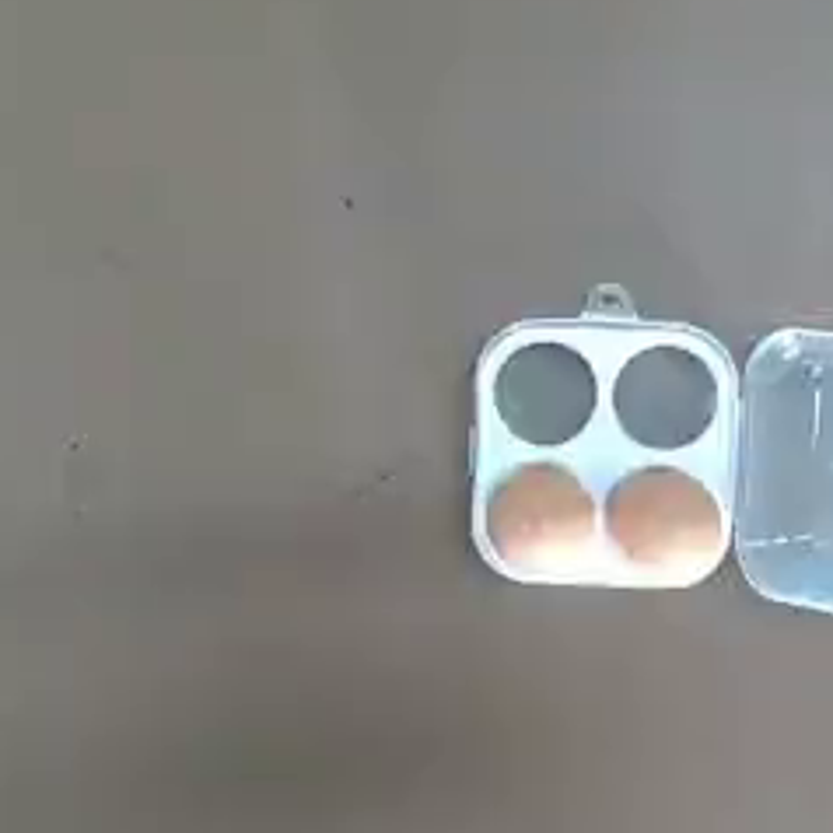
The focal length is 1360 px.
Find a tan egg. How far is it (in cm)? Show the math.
Location: (666, 523)
Endpoints: (624, 481), (713, 570)
Span in the image = sqrt((713 - 624)^2 + (570 - 481)^2) = 126 px
Physical span: about 4.9 cm
Depth = focal length * physical span / span in the image = 1360 * 4.9 / 126 = 52.9 cm
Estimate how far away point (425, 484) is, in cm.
56.9
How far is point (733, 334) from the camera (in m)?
0.551
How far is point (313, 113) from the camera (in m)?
0.547
